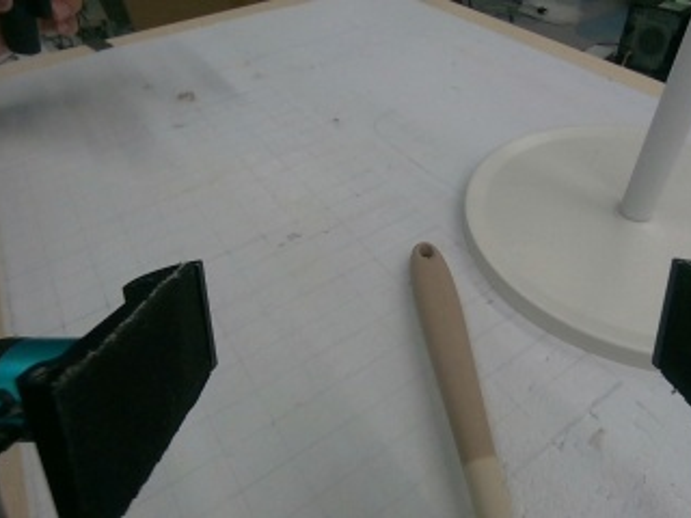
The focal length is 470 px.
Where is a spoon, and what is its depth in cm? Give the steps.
Location: (452, 357)
Endpoints: (438, 387), (478, 376)
Size in pixels = sqrt((478 - 438)^2 + (387 - 376)^2) = 41 px
Actual size ≈ 1.8 cm
Depth = focal length * actual size / size in pixels = 470 * 1.8 / 41 = 20.6 cm
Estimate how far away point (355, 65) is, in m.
0.48
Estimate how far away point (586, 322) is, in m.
0.23
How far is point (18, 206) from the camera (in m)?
0.33
